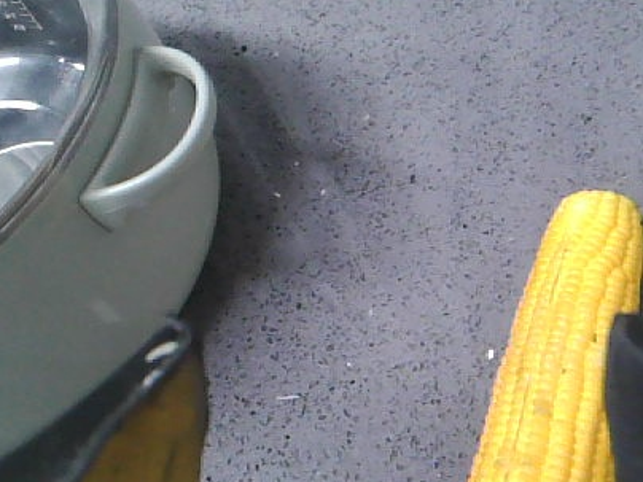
(1) Which half, bottom or top, does the pot @ <53, 161> occupy after the frame is given a three-quarter turn anticlockwise?
[A] top [B] bottom
Solution: A
(2) Is a small rightward camera yaw a good way to centre the pot @ <53, 161>?
[A] yes [B] no
Solution: B
(3) Would shifting the gripper to the right, as the camera sees it, shrink its sideways misalignment with the bright yellow corn cob @ <541, 479>?
[A] yes [B] no
Solution: A
(4) Coming at the bright yellow corn cob @ <541, 479> from the side nearest the gripper: is that from the right or left in the image?
[A] right [B] left
Solution: B
